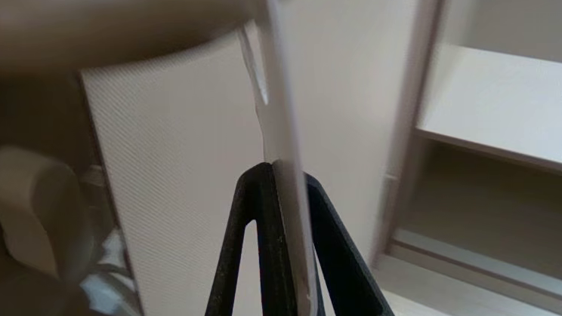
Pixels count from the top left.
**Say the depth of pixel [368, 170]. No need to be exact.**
Pixel [368, 170] lies at roughly 86 cm from the camera.

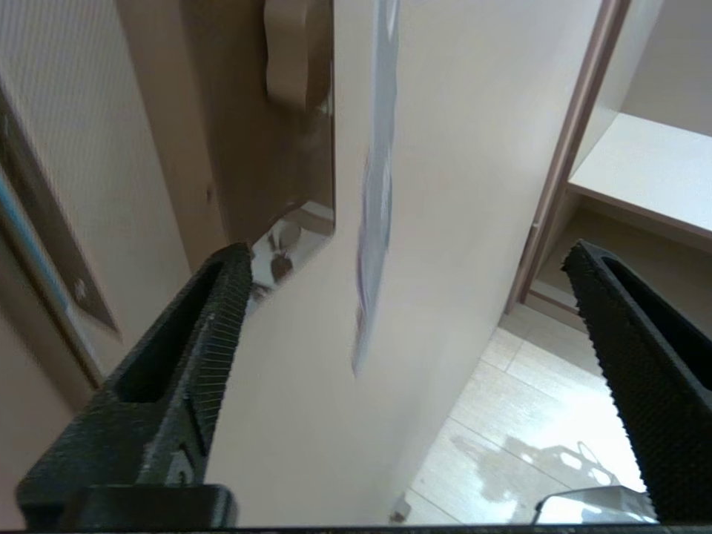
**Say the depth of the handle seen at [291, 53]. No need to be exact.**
The handle seen at [291, 53] lies at roughly 16 cm from the camera.

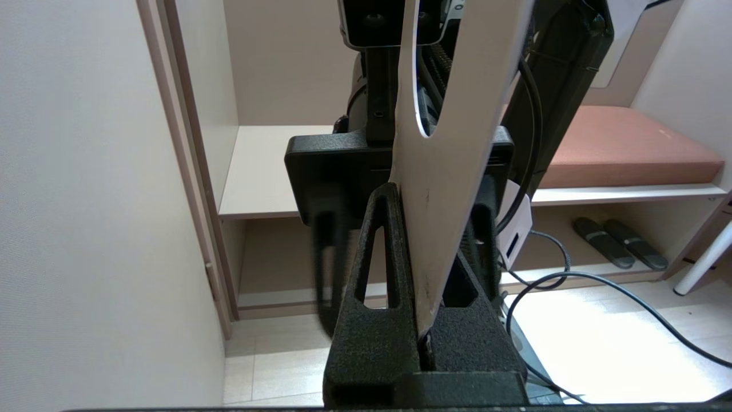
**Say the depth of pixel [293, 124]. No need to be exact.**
Pixel [293, 124] lies at roughly 132 cm from the camera.

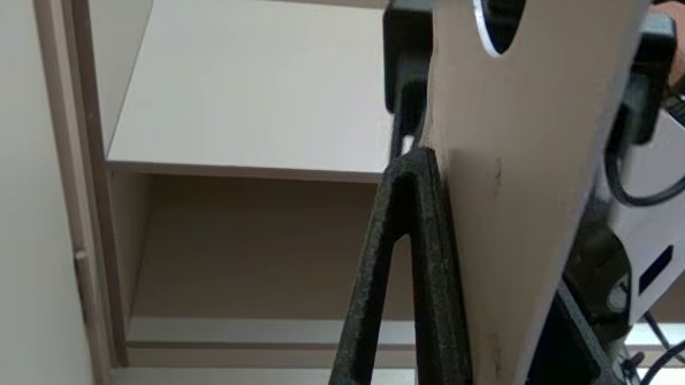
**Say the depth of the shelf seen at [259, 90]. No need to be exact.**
The shelf seen at [259, 90] lies at roughly 113 cm from the camera.

